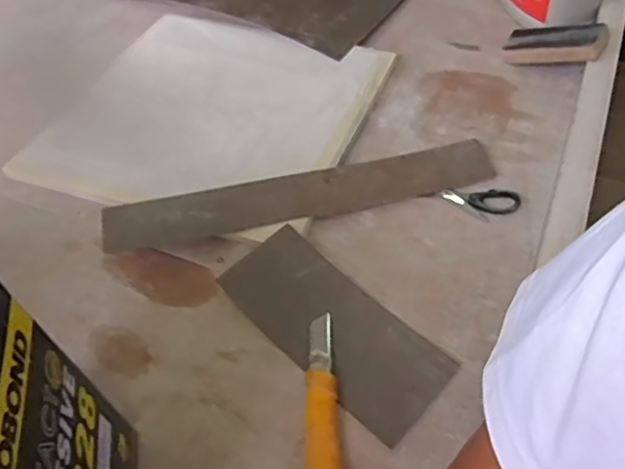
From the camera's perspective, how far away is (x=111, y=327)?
1.793 ft

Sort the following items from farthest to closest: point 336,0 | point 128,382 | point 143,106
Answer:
point 336,0
point 143,106
point 128,382

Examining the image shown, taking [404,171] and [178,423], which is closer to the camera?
[178,423]

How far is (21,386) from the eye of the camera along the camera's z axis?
0.309 m

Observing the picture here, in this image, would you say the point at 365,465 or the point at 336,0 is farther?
the point at 336,0

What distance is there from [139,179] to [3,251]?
0.151 meters

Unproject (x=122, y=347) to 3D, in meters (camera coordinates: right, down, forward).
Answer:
(-0.167, 0.100, 0.533)

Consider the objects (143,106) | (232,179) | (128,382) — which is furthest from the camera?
(143,106)

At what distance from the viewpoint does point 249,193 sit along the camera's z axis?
606mm

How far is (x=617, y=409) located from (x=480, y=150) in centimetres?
45.3

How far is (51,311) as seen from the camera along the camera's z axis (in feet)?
1.861

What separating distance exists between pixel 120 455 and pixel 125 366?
0.338ft

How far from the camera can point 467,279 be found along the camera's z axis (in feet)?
1.775

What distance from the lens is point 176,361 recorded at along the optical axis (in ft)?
1.705

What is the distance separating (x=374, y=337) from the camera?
0.514 m

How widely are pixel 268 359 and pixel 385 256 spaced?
151mm

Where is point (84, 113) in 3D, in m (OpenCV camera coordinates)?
(-0.278, -0.150, 0.726)

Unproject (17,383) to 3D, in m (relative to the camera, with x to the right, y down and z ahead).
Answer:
(-0.146, 0.074, 0.304)

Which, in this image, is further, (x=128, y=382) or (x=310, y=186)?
(x=310, y=186)

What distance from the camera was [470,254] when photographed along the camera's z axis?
55.8 centimetres

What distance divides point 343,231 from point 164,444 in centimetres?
25.5

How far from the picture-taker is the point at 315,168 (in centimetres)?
64.8

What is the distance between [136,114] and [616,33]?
613mm
